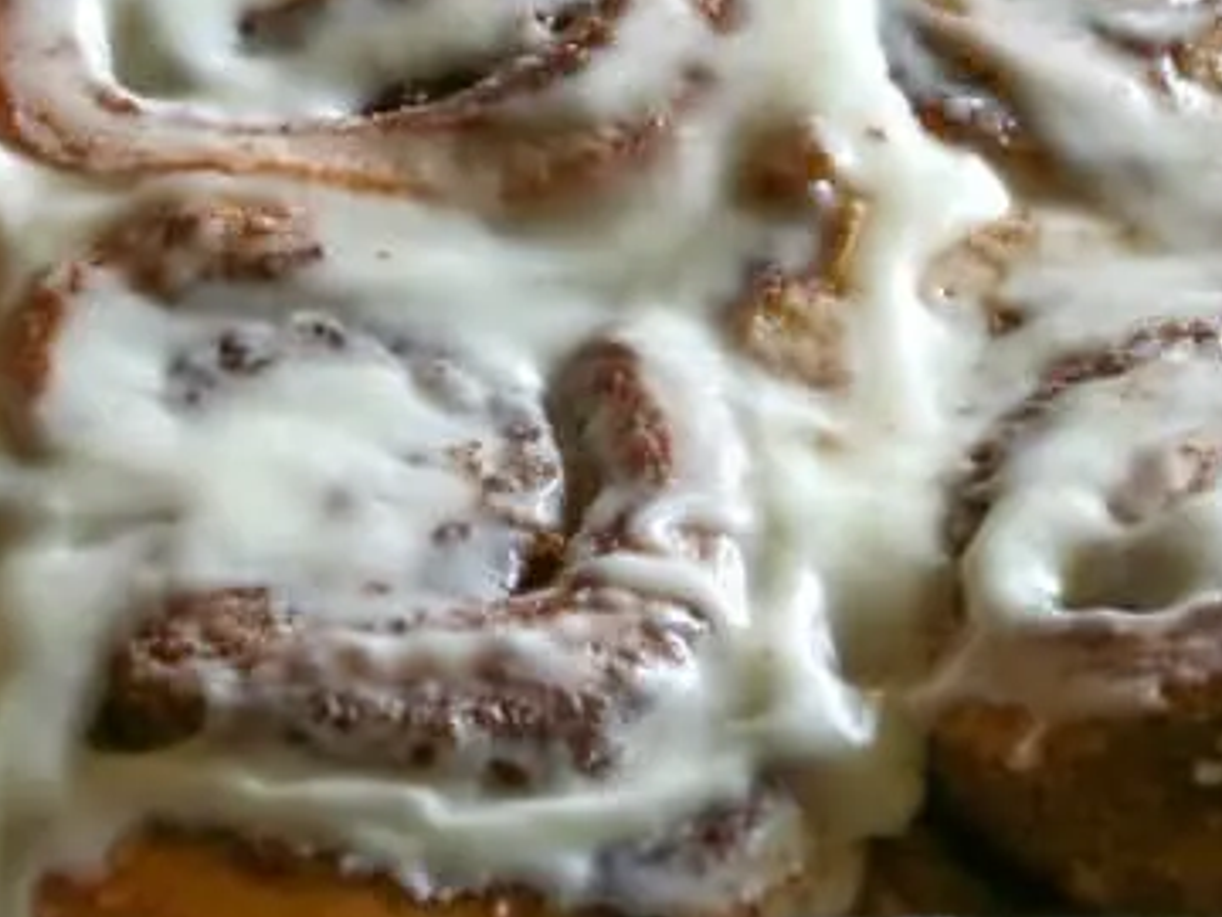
### Where along the depth axis is the cinnamon swirl at (412, 575), counting from the camera in centimetres? Format: JSON
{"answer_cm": 52.2}

### How far is the point at (891, 704) from me, looking through this camera in centimetres? Format: JSON
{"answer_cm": 51.9}

### From where this photo was taken, how far away is the point at (490, 596) in centimetres? Format: JSON
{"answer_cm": 52.1}

### Please verify whether the lens is less than 100 cm from the point at (833, 884). Format: JSON
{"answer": true}

### Could you tell me how far apart the cinnamon swirl at (412, 575) and the point at (490, 596) really are in centimetres? Format: JSON
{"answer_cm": 0.7}

### For this image, determine the depth of the point at (273, 653). Measure in centimetres. Format: JSON
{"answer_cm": 51.2}

